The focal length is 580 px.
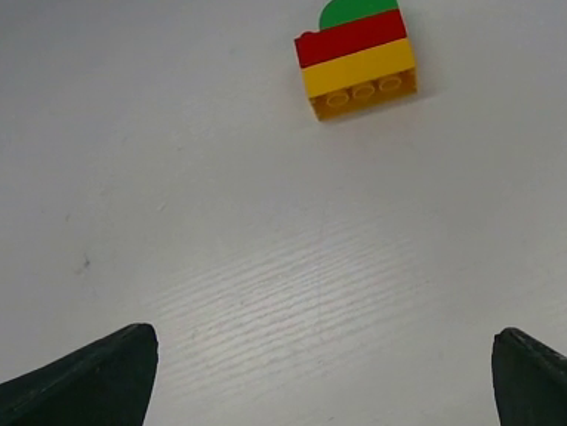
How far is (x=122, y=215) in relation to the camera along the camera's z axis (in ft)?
1.249

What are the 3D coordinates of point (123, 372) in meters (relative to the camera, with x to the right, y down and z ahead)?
(-0.035, 0.035, 0.129)

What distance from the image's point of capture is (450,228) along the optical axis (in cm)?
32.4

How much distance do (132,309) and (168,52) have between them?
0.174 metres

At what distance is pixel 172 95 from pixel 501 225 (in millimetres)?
227

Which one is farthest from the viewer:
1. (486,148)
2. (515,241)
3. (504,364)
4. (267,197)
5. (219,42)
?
(219,42)

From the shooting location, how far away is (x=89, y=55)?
425 millimetres

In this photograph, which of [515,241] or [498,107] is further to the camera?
[498,107]

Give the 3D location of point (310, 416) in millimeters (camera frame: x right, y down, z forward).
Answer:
(15, 113, 312)

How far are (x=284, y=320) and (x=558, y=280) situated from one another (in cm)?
15.5

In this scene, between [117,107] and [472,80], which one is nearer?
[472,80]

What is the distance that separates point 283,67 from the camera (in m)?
0.383

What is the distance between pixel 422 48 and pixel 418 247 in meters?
0.128

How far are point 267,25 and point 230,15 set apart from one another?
0.092ft

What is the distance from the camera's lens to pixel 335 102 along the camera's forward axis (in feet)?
1.151

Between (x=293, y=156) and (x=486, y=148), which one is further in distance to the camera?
(x=293, y=156)

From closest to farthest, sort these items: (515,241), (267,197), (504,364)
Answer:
(504,364) < (515,241) < (267,197)

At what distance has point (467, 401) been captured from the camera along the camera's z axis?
0.293 m

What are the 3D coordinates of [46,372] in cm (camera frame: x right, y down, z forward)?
(-4.4, 3.0, 11.0)

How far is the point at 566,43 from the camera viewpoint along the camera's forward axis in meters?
0.340

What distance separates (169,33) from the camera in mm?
414

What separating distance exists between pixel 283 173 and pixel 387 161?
64 mm

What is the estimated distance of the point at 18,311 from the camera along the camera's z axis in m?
0.378
